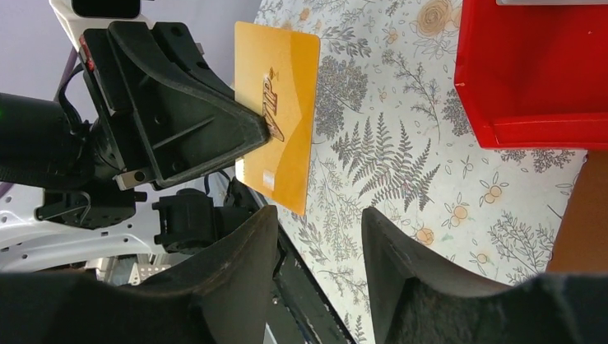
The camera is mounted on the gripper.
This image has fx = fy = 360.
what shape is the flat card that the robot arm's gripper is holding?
it's a rectangle.

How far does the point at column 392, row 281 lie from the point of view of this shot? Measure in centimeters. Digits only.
8.4

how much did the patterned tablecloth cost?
i can't tell its price from a photo.

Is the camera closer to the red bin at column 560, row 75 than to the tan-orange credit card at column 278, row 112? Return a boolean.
false

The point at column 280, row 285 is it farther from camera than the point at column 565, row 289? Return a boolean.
true

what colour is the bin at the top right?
the bin is red.

